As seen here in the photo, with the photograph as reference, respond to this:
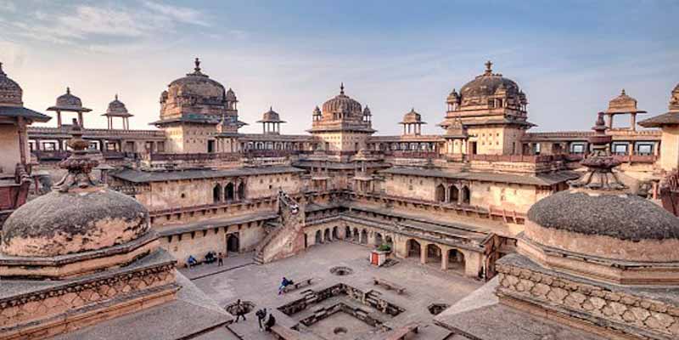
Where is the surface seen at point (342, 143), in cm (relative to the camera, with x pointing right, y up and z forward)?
(39, 352, 4662)

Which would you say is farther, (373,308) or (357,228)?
(357,228)

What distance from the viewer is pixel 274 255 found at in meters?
28.5

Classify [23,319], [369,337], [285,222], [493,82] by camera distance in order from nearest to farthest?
[23,319] → [369,337] → [285,222] → [493,82]

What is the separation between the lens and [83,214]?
30.7ft

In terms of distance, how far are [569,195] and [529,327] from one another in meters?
3.73

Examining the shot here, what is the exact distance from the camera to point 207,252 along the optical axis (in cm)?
2884

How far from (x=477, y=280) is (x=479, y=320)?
1638 cm

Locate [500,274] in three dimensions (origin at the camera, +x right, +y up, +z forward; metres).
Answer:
(4.55, -2.94, 10.02)

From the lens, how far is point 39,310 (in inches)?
330

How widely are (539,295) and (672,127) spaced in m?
19.5

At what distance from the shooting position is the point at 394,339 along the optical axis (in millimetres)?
16375

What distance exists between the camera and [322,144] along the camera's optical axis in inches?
1921

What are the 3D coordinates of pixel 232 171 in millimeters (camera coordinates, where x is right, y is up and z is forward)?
(-10060, -119, 33156)

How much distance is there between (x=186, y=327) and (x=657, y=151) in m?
39.5

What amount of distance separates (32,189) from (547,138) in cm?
4237

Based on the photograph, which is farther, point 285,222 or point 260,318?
point 285,222

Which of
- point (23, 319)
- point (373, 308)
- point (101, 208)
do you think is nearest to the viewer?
point (23, 319)

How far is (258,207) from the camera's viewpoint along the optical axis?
3378 centimetres

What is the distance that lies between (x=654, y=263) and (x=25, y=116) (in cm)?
2937

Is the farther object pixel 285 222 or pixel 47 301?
pixel 285 222

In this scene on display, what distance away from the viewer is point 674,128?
20.9 m

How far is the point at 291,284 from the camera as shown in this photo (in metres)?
23.3
